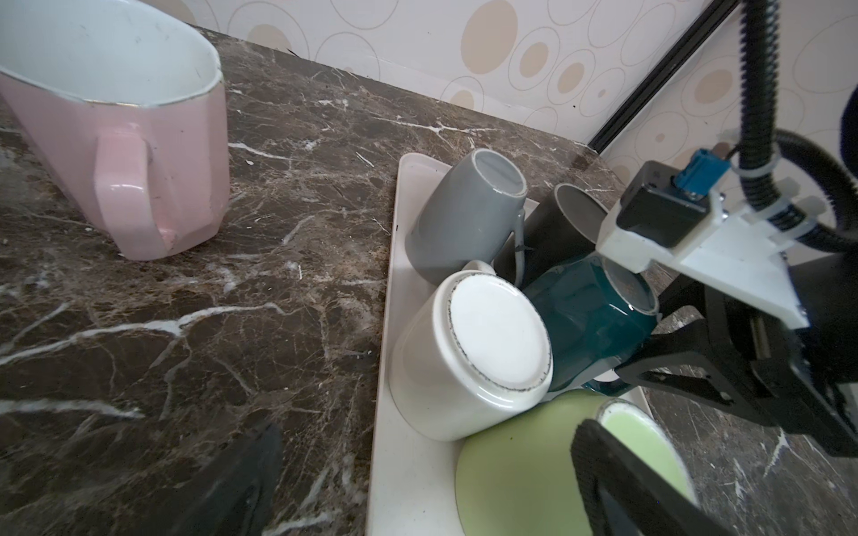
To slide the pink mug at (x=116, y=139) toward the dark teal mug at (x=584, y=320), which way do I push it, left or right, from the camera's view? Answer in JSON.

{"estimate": "right"}

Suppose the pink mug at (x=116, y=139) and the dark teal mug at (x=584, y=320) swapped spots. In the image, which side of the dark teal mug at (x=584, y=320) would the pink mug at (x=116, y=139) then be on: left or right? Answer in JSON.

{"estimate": "right"}

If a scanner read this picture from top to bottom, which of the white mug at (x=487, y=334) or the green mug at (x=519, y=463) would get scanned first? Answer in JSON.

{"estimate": "the white mug"}

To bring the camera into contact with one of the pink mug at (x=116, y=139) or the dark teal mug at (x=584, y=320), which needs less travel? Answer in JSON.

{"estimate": "the pink mug"}

